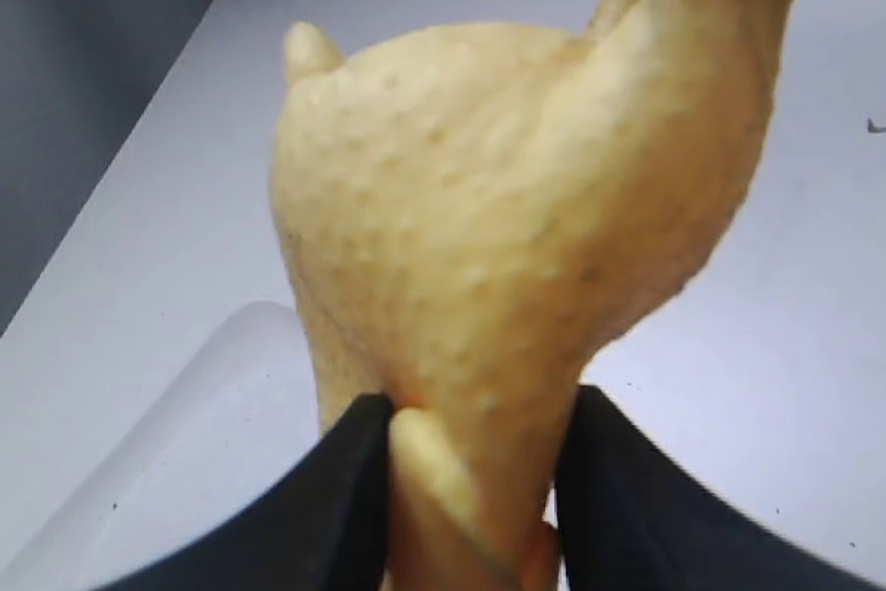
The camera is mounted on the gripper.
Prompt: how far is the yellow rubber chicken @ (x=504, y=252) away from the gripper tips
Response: 52 millimeters

